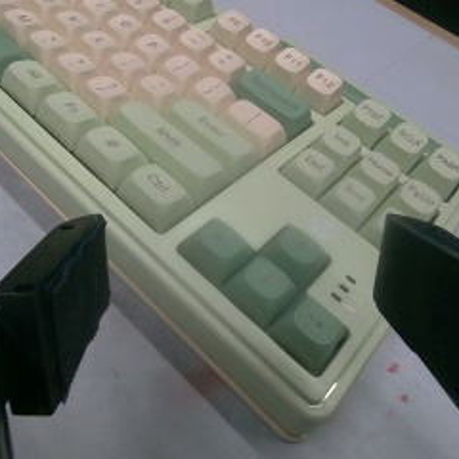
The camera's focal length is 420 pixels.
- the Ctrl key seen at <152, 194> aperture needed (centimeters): 2
